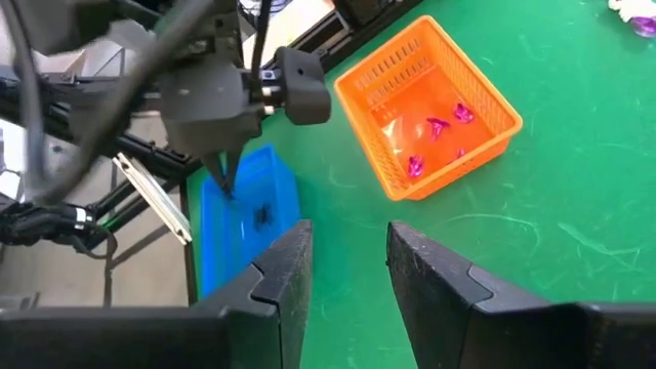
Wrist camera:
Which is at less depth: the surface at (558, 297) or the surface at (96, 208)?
the surface at (558, 297)
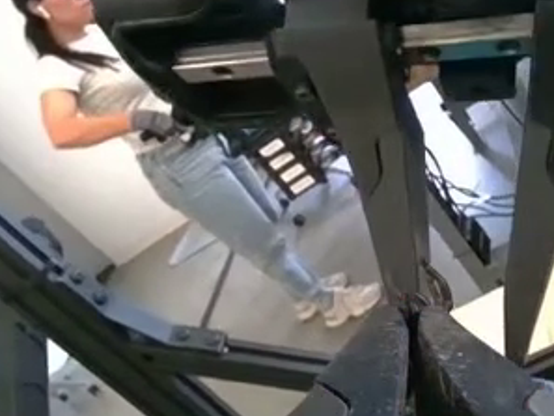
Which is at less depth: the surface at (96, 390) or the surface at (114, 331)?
the surface at (114, 331)
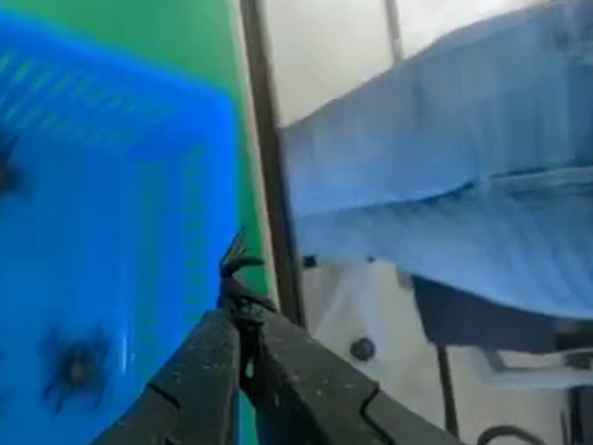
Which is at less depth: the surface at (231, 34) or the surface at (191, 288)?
the surface at (191, 288)
